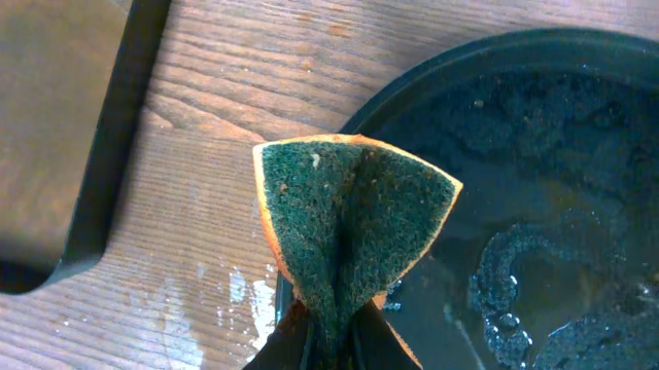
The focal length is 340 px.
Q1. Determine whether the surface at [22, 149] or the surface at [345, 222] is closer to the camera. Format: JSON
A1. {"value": "surface at [345, 222]"}

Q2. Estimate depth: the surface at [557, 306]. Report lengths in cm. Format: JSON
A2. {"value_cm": 21.2}

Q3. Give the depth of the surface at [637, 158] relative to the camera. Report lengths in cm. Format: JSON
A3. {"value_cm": 22.1}

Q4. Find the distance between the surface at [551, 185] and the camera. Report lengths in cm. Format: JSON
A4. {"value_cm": 22.2}

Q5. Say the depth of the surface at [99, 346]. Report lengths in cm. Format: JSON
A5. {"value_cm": 22.2}

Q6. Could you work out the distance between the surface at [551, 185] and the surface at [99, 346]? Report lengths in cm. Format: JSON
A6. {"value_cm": 32.2}

